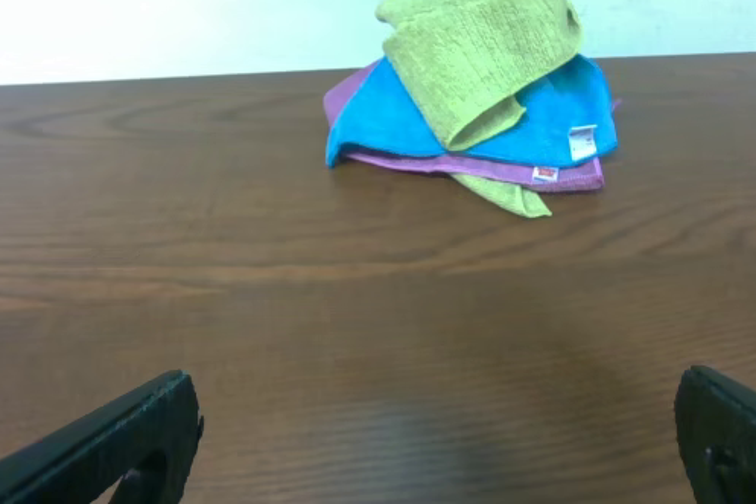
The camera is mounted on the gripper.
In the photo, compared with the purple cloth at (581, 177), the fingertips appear lower.
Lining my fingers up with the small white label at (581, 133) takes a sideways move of 12.1 centimetres to the right.
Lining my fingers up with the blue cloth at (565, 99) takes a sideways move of 10.7 centimetres to the right.
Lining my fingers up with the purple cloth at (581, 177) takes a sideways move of 11.8 centimetres to the right.
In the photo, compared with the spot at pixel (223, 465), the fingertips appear higher.
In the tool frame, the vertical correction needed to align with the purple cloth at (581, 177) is 5.2 centimetres down.
